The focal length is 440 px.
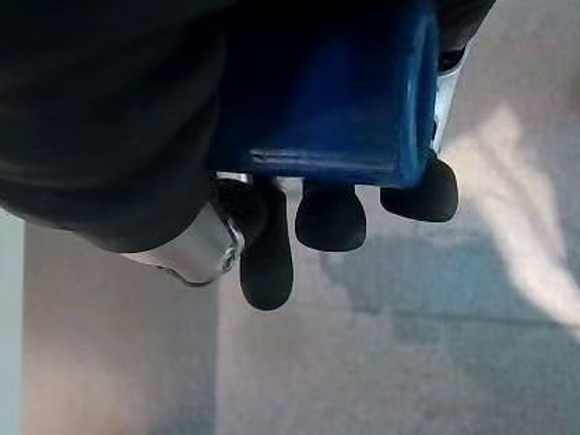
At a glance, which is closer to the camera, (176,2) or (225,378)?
(176,2)

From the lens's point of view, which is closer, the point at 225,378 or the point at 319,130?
the point at 319,130

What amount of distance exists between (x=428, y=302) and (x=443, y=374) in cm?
6.7

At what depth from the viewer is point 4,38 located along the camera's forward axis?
41mm

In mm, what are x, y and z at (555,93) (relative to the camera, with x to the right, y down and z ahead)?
(226, -105, 395)

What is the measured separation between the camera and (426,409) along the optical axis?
0.40 meters

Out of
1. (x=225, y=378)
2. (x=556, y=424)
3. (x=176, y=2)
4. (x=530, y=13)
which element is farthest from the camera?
(x=225, y=378)

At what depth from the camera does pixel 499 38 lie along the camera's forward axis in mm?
414

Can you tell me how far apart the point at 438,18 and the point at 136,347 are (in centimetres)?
52.2

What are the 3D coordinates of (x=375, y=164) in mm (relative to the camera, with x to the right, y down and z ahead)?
(15, -9, 80)

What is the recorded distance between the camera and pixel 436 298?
0.41m

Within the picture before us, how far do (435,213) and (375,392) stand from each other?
0.36 meters

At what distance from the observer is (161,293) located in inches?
20.27

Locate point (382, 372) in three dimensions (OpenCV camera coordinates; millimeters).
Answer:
(90, 151, 419)

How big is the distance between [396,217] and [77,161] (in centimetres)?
39.8

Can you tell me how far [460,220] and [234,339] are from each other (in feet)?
0.86

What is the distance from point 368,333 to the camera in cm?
42.8

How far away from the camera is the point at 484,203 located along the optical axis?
406mm

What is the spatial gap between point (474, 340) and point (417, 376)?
62 mm

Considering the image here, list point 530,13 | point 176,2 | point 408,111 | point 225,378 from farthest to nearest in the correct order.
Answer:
point 225,378 > point 530,13 > point 408,111 > point 176,2

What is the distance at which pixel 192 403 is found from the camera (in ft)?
1.60

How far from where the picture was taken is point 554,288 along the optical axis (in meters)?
0.38

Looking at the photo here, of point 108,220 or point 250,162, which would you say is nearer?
point 108,220
